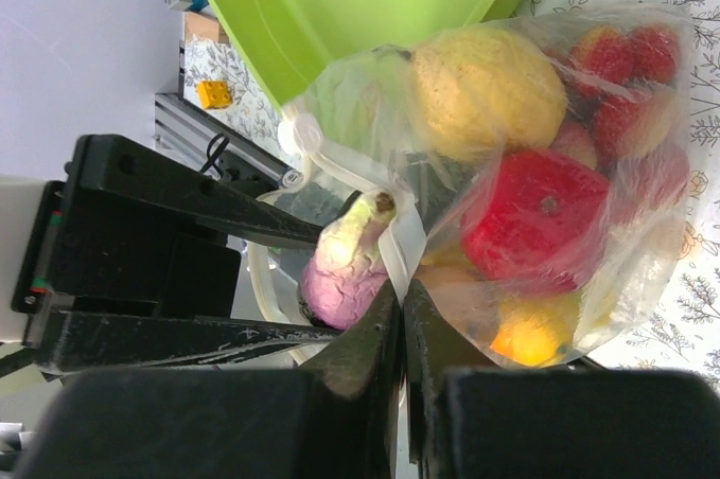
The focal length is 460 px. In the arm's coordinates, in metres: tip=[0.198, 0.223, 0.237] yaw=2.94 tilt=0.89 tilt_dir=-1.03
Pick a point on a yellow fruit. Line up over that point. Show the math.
Yellow fruit: pixel (483, 71)
Spot straight below the gripper: (463, 259)
Gap right in the image ≈ -0.014 m (as if seen from straight overhead; perspective puts the point's pixel right of the landing spot)
Gap up in the image ≈ 0.071 m
Image right, in the arm's axes = (cos(yaw), sin(yaw)) = (cos(2.94), sin(2.94)) = (-0.980, 0.200)
Image up, in the arm's axes = (-sin(yaw), cos(yaw)) = (-0.200, -0.980)
Move = gap right * image right + gap up * image up = -0.014 * (-0.980, 0.200) + 0.071 * (-0.200, -0.980) = (0.000, -0.072) m
Goal = tip + move = (0.198, 0.223) + (0.000, -0.072) = (0.198, 0.151) m
Length of the move = sqrt(0.000^2 + (-0.072)^2) = 0.072 m
Lined up before moving (within 0.02 m)? 0.072 >= 0.02, so no
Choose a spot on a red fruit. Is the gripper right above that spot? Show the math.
Red fruit: pixel (530, 214)
Spot straight below the gripper: (463, 259)
Gap right in the image ≈ 0.013 m
Gap up in the image ≈ 0.014 m
Image right, in the arm's axes = (cos(yaw), sin(yaw)) = (cos(2.94), sin(2.94)) = (-0.980, 0.200)
Image up, in the arm's axes = (-sin(yaw), cos(yaw)) = (-0.200, -0.980)
Move = gap right * image right + gap up * image up = 0.013 * (-0.980, 0.200) + 0.014 * (-0.200, -0.980) = (-0.016, -0.011) m
Goal = tip + move = (0.198, 0.223) + (-0.016, -0.011) = (0.182, 0.212) m
Length of the move = sqrt((-0.016)^2 + (-0.011)^2) = 0.019 m
Lined up (within 0.02 m)? 0.019 < 0.02, so yes
